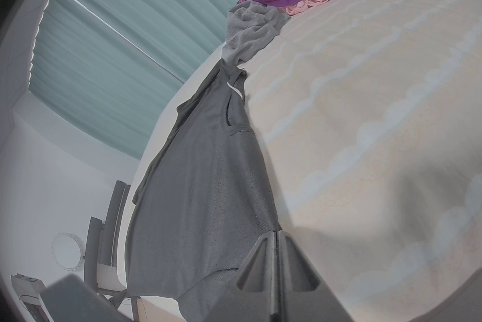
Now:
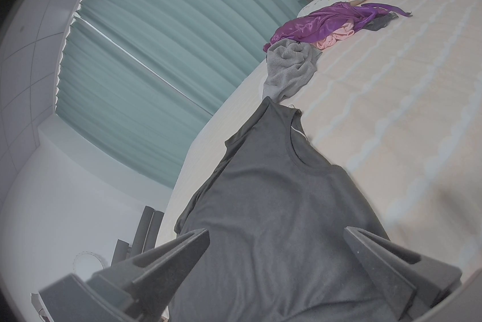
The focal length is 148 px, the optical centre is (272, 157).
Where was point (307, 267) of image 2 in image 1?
[214, 238]
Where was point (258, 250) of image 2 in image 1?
[185, 216]
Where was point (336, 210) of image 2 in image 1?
[245, 178]
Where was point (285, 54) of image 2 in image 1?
[244, 15]
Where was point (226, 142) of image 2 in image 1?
[178, 108]
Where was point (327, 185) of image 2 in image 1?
[244, 149]
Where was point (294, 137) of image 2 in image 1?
[232, 99]
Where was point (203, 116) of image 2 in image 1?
[176, 85]
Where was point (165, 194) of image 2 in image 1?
[134, 166]
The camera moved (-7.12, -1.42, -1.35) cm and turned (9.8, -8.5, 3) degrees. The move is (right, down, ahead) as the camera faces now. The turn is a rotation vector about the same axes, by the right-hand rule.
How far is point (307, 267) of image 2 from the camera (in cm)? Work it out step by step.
In image 1: (214, 238)
Lens distortion: too large to triangulate
Depth by eye ≈ 13.5 cm
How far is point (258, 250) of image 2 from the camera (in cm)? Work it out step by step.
In image 1: (185, 216)
Lens distortion: too large to triangulate
Depth by eye ≈ 19.5 cm
